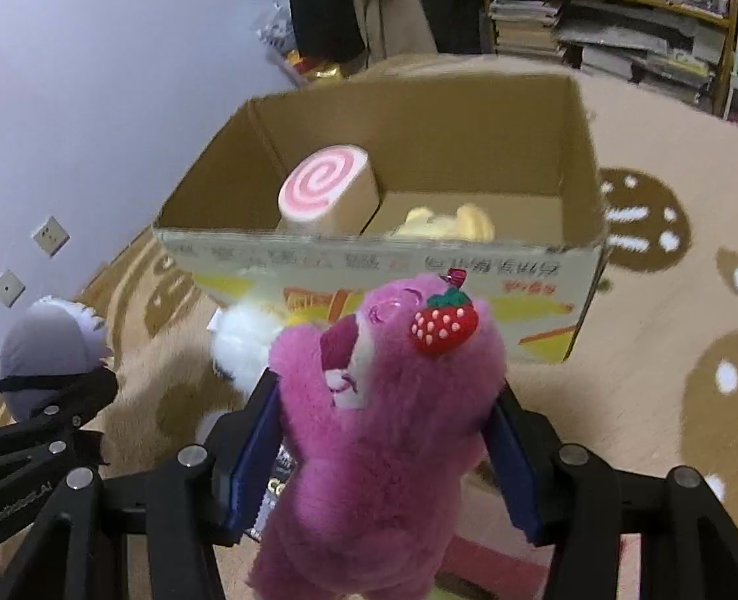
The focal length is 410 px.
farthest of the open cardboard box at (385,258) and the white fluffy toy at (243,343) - the white fluffy toy
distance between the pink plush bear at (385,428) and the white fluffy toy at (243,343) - 163 mm
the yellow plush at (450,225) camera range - 250 mm
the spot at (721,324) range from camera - 195 mm
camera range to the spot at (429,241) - 158 mm
